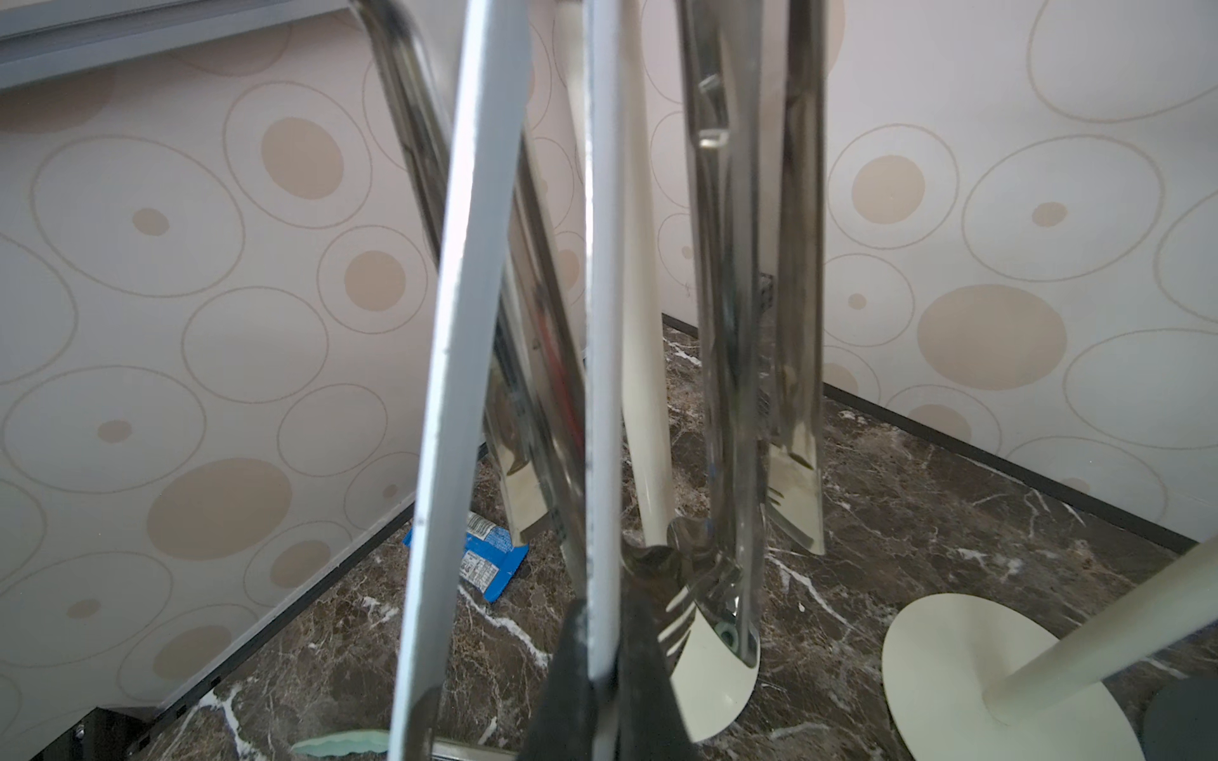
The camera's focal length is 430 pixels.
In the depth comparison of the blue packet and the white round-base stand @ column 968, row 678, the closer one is the white round-base stand.
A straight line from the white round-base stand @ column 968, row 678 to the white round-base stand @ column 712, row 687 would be 179 mm long.
